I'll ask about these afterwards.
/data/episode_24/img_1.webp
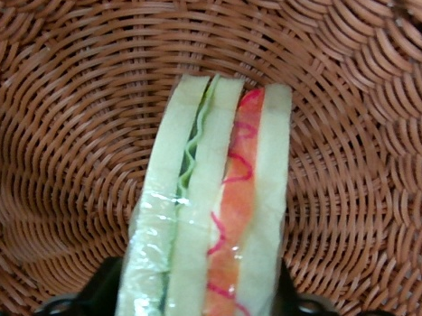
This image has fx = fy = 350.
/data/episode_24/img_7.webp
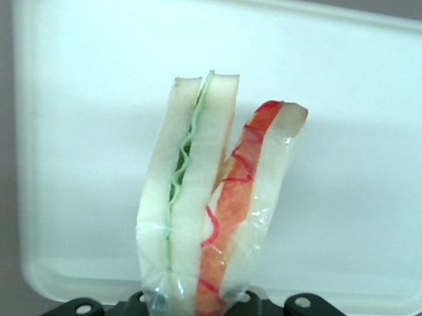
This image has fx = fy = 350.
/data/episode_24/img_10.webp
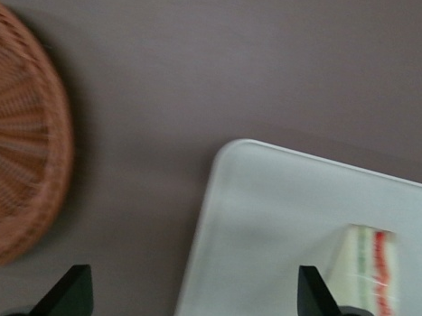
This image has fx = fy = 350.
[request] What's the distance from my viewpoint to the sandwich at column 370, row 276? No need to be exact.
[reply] It's about 31 centimeters away.
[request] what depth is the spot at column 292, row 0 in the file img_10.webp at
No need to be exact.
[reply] 34 centimeters from the camera.
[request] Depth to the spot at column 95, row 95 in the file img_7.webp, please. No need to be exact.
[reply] Estimated at 27 centimeters.
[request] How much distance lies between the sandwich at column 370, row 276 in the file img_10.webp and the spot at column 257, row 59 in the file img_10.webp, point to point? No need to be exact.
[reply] About 23 centimeters.
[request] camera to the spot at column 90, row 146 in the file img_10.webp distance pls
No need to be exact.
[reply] About 38 centimeters from the camera.
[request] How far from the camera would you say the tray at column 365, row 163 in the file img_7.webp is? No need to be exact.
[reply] Roughly 29 centimeters from the viewpoint.
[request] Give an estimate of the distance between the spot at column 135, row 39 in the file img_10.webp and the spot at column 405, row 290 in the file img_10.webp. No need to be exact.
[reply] I'd say 40 centimeters.
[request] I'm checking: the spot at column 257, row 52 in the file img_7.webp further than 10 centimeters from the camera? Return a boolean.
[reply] true
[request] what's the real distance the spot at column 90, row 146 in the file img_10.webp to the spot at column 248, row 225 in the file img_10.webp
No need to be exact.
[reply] Estimated: 19 centimeters.
